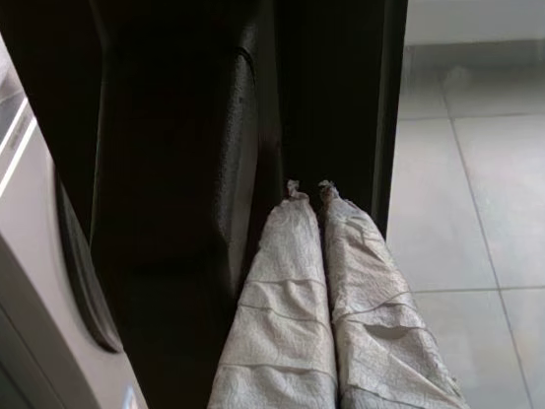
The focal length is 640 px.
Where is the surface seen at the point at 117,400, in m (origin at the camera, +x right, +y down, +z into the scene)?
(-0.227, 0.287, 0.913)

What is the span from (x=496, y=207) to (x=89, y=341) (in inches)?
43.17

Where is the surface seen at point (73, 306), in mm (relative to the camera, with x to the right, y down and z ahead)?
(-238, 122, 754)

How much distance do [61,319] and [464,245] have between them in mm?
1028

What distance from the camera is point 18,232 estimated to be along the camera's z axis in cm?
61.9

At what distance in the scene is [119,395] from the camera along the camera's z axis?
924 millimetres

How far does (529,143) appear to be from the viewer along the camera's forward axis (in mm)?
1689

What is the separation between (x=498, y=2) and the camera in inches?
74.07

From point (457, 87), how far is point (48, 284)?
56.80 inches

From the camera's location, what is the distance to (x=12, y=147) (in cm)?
63.3

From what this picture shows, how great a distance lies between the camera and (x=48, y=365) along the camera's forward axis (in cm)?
75.4

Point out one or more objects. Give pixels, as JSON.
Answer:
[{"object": "small dark handle", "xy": [231, 175]}]

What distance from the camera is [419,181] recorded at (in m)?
1.617

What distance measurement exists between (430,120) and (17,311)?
1.334 metres

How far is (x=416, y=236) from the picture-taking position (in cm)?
150.4
